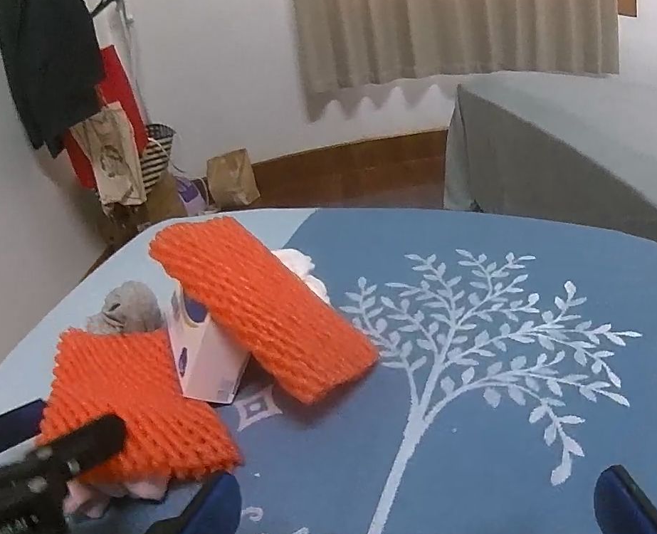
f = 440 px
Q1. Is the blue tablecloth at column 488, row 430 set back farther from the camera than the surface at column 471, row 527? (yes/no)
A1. yes

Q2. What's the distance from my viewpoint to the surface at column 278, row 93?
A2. Looks like 200.0 cm.

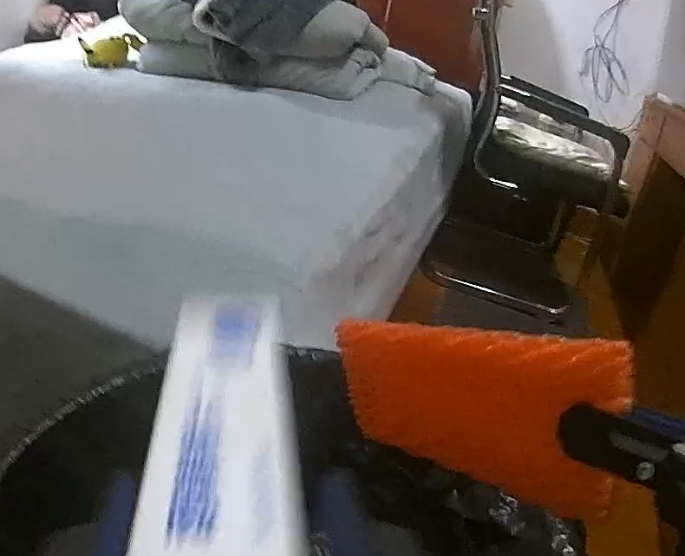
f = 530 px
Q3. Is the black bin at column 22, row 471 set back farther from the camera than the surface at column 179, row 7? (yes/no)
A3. no

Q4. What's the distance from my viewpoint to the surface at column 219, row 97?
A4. Looks like 123.4 cm.

